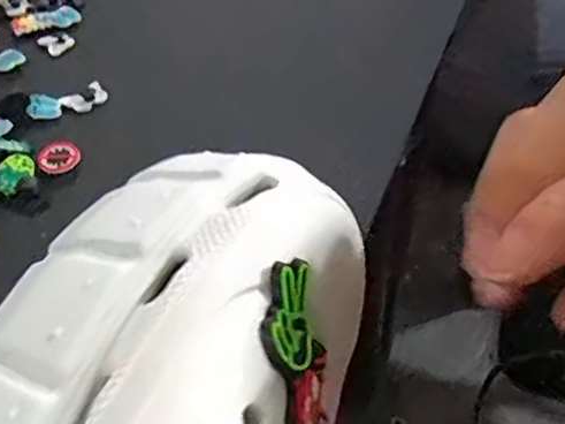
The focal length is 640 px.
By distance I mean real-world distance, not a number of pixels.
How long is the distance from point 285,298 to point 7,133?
309mm

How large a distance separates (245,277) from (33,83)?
36.2cm

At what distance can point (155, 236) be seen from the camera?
174 mm

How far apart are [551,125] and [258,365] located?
0.09 m

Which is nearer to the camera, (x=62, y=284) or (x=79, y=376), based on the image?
(x=79, y=376)

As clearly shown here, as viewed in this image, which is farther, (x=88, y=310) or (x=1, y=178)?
(x=1, y=178)

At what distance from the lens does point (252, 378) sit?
0.15 m

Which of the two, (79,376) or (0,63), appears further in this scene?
(0,63)

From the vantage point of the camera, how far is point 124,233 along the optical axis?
0.18m

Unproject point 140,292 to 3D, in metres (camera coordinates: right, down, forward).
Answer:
(-0.036, 0.020, 0.163)

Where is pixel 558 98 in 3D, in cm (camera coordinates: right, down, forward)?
(6.5, -2.7, 15.4)

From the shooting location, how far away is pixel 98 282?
6.55 inches

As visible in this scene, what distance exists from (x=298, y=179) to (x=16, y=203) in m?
0.23

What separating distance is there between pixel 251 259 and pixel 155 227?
0.03 metres

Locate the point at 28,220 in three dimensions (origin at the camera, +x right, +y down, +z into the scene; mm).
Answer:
(-142, 5, 353)

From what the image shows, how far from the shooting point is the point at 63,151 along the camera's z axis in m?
0.39

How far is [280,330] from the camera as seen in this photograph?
0.507 feet

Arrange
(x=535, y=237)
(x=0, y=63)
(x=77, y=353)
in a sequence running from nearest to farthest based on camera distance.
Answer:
(x=535, y=237) < (x=77, y=353) < (x=0, y=63)

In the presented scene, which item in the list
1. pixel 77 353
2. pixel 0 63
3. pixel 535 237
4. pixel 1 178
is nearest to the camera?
pixel 535 237

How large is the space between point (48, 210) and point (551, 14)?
0.86 meters

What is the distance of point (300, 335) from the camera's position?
0.16m

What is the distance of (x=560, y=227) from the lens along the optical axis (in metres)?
0.13

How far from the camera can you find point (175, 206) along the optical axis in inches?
7.16
